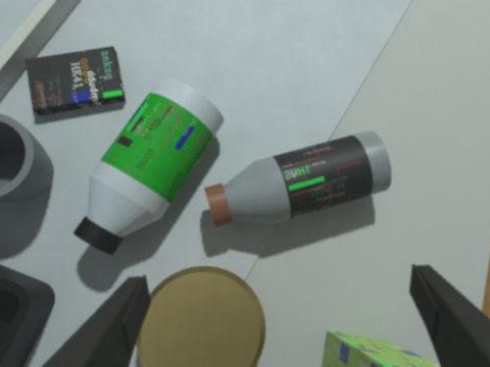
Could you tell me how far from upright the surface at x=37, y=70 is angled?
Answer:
90°
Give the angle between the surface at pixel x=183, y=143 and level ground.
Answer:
39°
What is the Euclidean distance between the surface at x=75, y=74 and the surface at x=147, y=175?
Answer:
0.116 m
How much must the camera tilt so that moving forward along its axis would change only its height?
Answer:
12°
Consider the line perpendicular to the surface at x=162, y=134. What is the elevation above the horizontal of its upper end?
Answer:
81°
